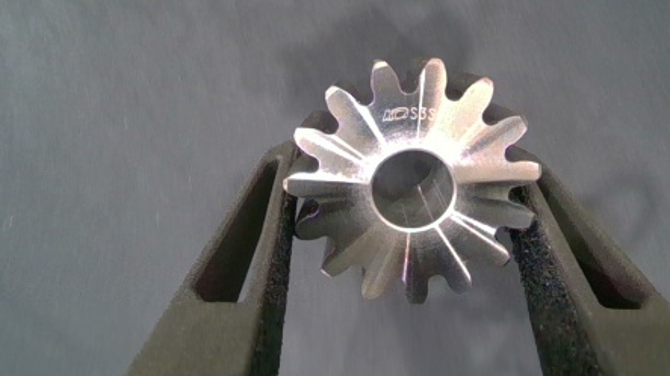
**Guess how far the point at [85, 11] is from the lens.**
16.6 cm.

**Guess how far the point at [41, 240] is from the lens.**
18.8 cm.

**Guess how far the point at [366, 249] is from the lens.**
10.0 cm.

